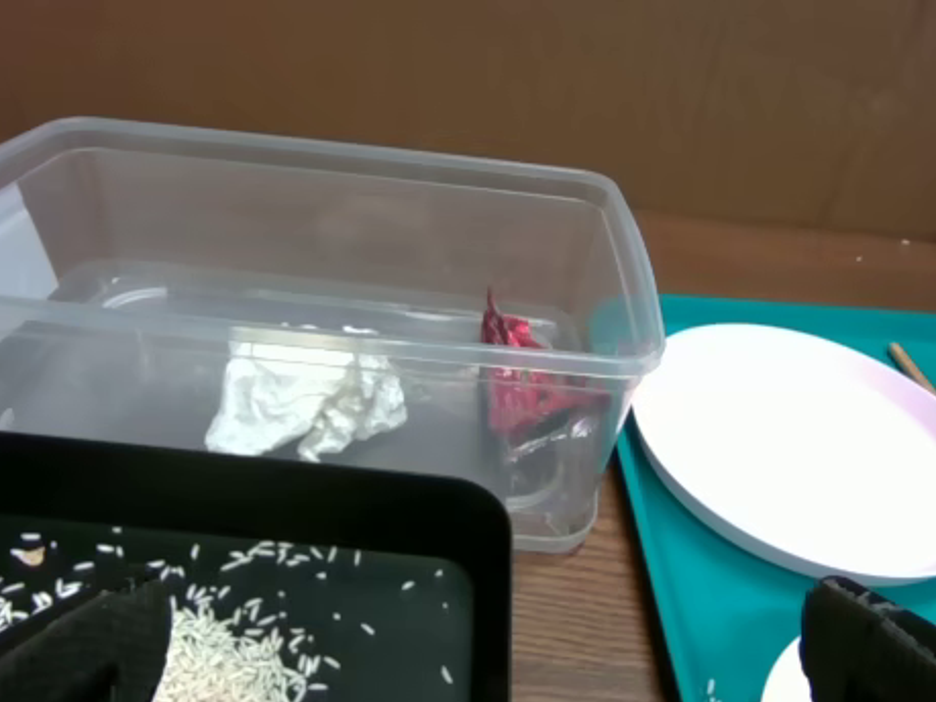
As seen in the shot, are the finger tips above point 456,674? yes
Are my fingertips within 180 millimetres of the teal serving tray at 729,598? no
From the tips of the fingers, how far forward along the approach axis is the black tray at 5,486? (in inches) roughly 5.8 inches
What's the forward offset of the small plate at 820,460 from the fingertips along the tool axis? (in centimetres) roughly 22.4 centimetres
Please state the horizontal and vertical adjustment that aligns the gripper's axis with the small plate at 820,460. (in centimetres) right 17.6 centimetres and down 12.6 centimetres
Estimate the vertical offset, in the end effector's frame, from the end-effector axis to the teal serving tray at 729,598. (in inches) down 5.5 inches
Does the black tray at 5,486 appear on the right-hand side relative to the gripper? no
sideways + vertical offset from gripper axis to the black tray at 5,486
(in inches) left 7.8 inches and down 3.5 inches
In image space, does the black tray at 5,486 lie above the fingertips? yes
